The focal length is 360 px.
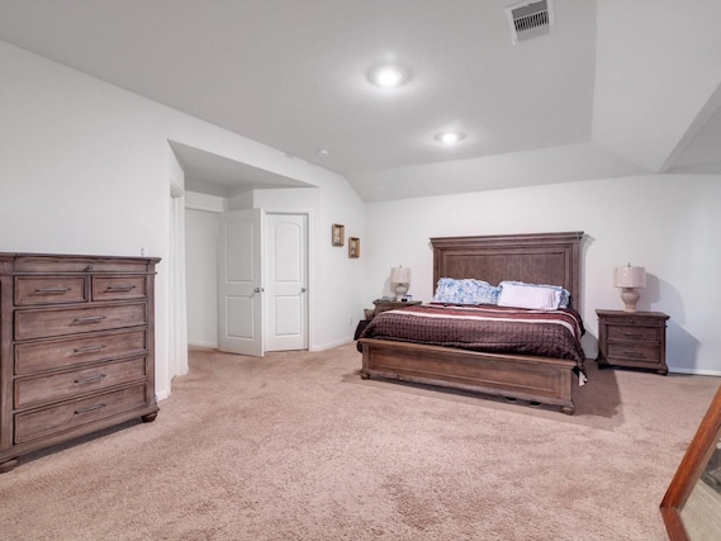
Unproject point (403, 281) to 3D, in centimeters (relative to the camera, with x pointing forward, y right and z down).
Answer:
(536, 65, 17)

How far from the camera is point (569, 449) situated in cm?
217

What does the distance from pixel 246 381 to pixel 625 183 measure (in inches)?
190

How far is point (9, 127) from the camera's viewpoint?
7.64ft

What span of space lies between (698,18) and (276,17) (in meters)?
2.20

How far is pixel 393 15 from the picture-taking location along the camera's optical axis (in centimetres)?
199

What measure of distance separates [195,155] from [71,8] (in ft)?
5.25

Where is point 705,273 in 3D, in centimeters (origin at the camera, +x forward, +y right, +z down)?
(381, 377, 3)

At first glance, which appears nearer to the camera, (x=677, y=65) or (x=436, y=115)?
(x=677, y=65)

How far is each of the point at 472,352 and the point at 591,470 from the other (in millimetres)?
1243

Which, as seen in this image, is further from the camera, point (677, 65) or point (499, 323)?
point (499, 323)

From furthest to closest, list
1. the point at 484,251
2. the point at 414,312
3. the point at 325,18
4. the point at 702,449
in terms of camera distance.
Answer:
the point at 484,251
the point at 414,312
the point at 325,18
the point at 702,449

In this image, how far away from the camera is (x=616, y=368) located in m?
3.94

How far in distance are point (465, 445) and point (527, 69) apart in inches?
101

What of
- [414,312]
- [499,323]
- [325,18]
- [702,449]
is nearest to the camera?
[702,449]

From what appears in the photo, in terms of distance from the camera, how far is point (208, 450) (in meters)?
2.25

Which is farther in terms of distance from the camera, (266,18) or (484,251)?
(484,251)

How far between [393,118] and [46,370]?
3171 millimetres

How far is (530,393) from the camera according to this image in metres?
2.86

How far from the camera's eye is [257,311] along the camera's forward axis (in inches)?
184

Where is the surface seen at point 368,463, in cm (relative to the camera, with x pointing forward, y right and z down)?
(206, 5, 110)

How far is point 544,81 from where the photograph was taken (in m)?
2.61

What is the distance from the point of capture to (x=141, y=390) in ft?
8.64
